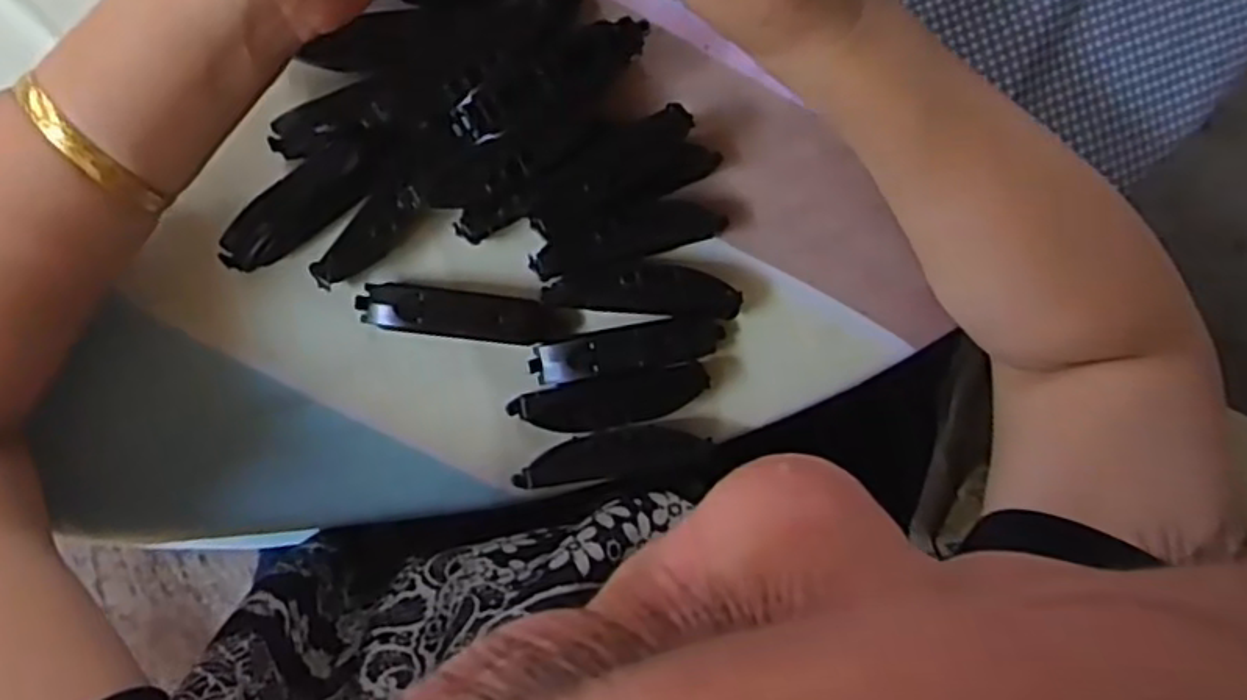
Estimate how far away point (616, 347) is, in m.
0.366
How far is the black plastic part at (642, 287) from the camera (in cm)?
37.5
